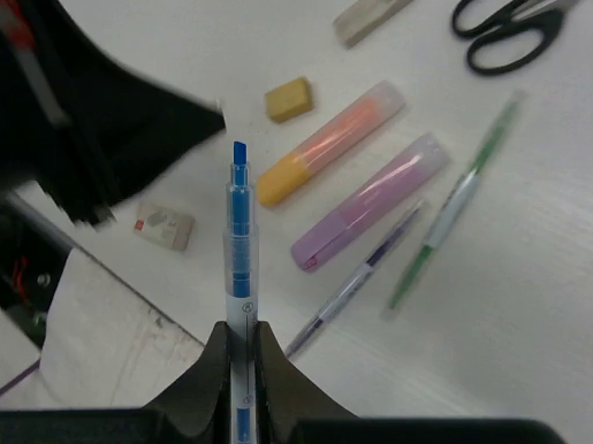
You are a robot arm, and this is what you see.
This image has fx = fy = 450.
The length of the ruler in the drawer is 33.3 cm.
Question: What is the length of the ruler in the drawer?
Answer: The ruler in the drawer is 33.3 cm long.

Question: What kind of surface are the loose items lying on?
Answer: A plain whitish tabletop

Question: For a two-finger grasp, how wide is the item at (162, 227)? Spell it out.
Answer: Three centimetres

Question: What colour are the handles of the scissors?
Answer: Black

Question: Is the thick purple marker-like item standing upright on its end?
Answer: No, it's lying flat

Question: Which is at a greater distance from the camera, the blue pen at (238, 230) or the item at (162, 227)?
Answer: The item at (162, 227)

